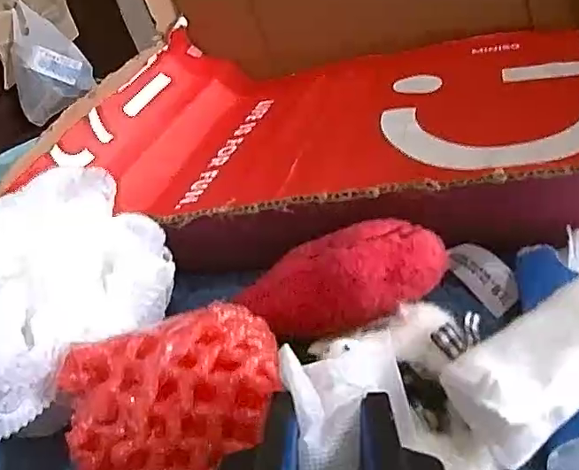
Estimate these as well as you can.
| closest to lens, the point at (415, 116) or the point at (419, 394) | The point at (419, 394). |
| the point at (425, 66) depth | 36.1 cm. |
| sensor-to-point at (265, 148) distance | 32.8 cm. |
